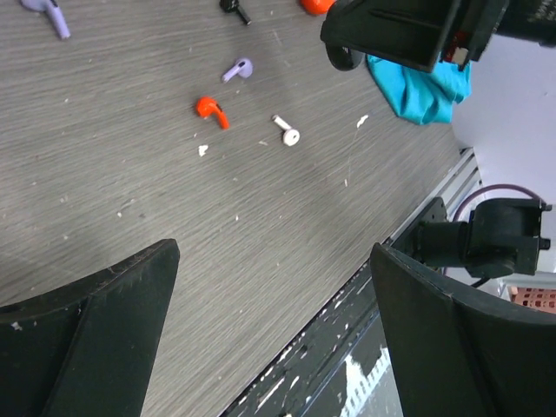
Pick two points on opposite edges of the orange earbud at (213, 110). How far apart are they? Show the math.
Real size ≈ 2.6 cm
Edge pixels: (198, 102), (227, 118)
Size in pixels = √((227 − 198)² + (118 − 102)²) = 33 px
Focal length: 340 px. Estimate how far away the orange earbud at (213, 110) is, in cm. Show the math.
Depth = focal length × real size ÷ size in pixels = 340 × 2.6 ÷ 33 = 26.8 cm
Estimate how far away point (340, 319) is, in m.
0.366
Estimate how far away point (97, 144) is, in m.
0.222
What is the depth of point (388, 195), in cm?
45.5
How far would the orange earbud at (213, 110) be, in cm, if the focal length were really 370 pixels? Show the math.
Depth = focal length × real size ÷ size in pixels = 370 × 2.6 ÷ 33 = 29.2 cm
